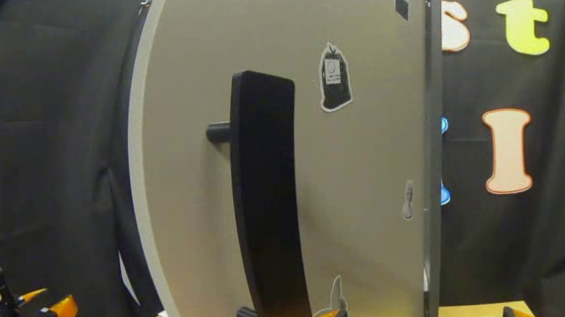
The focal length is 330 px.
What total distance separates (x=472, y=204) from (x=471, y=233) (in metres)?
0.105

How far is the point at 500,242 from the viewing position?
76.3 cm

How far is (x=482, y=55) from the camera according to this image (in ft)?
2.627

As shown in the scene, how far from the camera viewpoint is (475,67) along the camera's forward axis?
31.83 inches

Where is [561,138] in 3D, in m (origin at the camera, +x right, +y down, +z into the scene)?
(0.836, -0.095, 0.683)

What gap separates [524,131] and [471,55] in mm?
329

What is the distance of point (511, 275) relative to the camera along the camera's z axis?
2.428ft

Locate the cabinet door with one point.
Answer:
(313, 146)

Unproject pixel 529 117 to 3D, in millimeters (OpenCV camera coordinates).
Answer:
(734, -166, 735)

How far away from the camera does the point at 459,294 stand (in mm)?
805

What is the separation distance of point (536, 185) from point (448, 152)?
0.318 metres

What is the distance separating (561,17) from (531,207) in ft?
2.651

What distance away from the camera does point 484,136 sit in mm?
792

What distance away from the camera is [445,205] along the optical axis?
828 mm

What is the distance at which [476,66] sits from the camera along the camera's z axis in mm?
807
